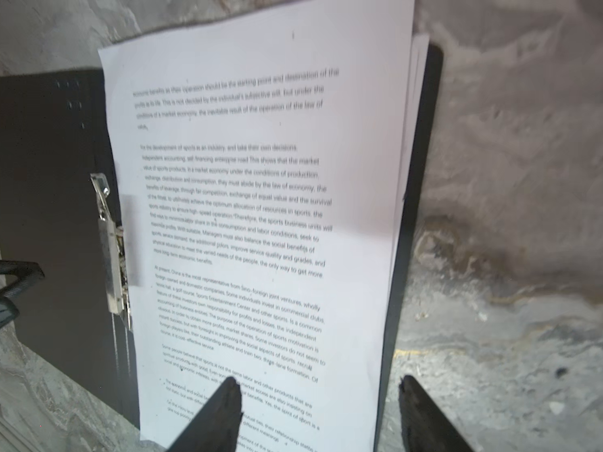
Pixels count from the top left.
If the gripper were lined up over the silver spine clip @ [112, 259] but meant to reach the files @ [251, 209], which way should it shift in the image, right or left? right
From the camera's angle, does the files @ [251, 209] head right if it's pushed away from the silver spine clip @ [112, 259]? yes
